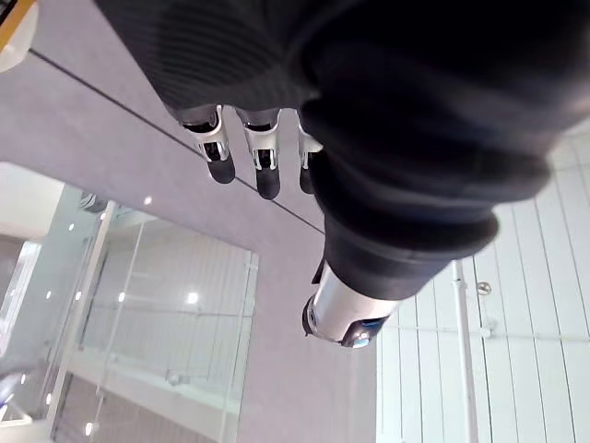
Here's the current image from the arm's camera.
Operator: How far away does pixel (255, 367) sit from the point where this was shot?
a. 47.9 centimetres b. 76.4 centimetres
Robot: b
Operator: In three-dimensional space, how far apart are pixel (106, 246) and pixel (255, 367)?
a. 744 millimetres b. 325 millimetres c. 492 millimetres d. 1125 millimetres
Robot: c
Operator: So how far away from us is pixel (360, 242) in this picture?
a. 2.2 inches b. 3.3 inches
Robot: b
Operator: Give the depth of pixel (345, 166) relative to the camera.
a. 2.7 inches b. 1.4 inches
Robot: a
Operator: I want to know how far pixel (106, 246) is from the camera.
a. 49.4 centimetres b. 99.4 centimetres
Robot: a
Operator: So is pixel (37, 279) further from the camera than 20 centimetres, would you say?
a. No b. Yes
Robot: b
